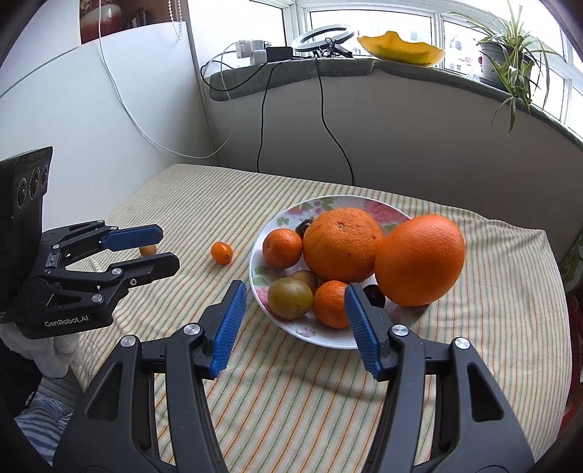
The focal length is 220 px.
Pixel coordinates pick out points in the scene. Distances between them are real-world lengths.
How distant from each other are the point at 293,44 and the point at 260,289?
0.926 metres

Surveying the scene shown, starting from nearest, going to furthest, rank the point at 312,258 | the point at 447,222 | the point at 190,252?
the point at 447,222 → the point at 312,258 → the point at 190,252

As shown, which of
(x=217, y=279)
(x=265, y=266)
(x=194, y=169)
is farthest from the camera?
(x=194, y=169)

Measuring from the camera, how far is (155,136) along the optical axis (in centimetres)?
44.1

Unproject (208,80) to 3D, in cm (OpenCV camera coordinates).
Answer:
(-22.8, -40.7, 48.1)

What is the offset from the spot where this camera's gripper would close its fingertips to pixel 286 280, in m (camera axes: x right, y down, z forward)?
(-0.006, 0.001, 0.035)

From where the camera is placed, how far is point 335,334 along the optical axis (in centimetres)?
15.2

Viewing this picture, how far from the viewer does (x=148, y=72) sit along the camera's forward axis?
0.348 metres

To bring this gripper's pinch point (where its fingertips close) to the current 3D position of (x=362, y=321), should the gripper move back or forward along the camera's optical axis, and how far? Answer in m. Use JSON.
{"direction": "back", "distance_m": 0.042}

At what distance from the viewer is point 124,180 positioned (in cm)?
39.7

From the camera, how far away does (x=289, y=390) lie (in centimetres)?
14.1

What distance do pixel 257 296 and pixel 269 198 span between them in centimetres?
18.6

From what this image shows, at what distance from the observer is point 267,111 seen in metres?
0.474

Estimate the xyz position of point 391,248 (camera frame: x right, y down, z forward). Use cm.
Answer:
(6.9, 1.3, 14.7)

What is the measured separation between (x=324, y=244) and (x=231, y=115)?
0.504m

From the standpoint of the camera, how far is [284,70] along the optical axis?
39.0cm

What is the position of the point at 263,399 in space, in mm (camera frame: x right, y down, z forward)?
(-23, 132, 137)

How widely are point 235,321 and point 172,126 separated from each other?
568 mm

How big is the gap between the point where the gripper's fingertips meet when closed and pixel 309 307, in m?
0.040

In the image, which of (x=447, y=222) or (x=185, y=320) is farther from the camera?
(x=185, y=320)

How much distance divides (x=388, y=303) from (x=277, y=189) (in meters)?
0.238

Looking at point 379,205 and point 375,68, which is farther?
point 375,68

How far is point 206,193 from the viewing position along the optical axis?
1.221 feet

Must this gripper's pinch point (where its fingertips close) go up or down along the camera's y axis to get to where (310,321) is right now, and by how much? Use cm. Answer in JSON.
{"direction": "down", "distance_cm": 3.6}

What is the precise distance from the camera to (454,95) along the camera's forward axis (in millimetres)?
280

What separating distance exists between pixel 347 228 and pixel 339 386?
126 millimetres

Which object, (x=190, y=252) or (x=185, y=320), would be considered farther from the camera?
(x=190, y=252)
